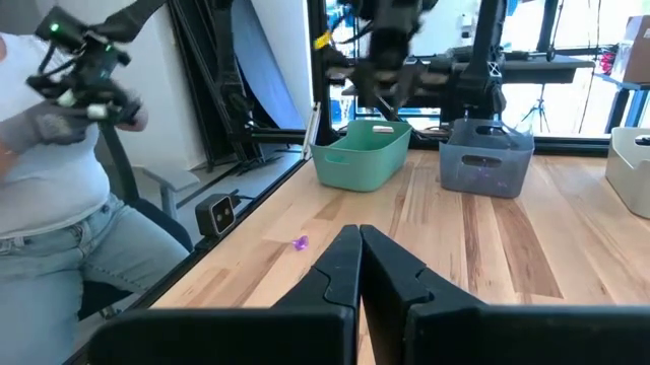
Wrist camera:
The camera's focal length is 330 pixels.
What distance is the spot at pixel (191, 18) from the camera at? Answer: 2680 millimeters
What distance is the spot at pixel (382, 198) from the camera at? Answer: 546 millimeters
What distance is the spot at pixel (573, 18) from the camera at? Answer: 2198 millimeters
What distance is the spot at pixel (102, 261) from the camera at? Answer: 671 millimeters
